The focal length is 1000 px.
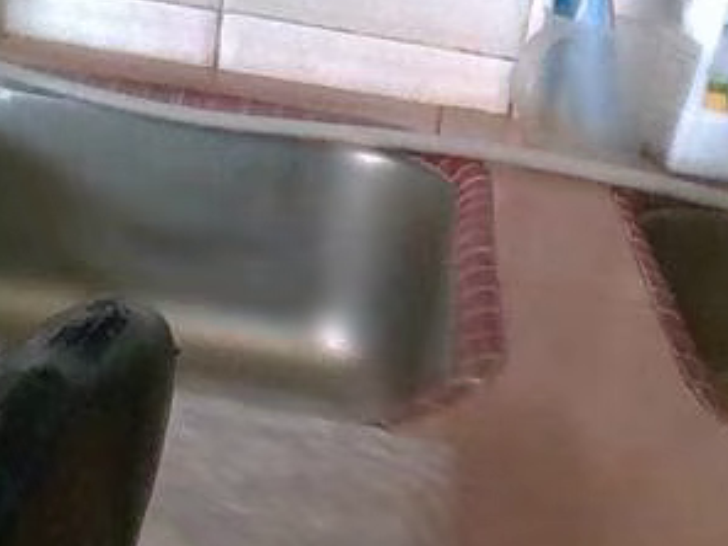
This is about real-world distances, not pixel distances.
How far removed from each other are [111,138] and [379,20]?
183mm

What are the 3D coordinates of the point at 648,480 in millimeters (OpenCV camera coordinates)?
(79, 58, 274)

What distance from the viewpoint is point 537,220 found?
0.465m

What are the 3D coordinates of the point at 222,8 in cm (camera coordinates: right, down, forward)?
(-8.9, -16.7, 63.2)

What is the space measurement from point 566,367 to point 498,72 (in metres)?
0.342

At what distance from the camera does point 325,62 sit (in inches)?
25.17

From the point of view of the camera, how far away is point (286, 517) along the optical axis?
21.1 cm

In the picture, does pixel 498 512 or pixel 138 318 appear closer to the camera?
pixel 138 318

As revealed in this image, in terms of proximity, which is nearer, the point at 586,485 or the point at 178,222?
the point at 586,485

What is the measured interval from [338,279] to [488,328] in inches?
9.37

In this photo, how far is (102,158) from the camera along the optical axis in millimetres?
579

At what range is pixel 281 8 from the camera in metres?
0.629

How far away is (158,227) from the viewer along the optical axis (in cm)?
59.2

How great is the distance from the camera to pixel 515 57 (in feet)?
2.060

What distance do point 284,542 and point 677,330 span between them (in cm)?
22.1

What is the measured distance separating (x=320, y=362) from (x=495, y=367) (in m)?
0.275

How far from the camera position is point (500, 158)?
1.750 feet

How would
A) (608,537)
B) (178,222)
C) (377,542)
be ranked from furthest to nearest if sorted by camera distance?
(178,222) > (608,537) > (377,542)

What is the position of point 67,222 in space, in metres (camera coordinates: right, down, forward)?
(-0.176, -0.030, 0.596)

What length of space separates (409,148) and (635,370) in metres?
0.245

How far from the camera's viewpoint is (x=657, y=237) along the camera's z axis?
54.3cm

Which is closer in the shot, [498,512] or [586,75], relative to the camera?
[498,512]

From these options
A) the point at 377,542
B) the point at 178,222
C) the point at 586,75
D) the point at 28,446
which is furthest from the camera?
the point at 178,222
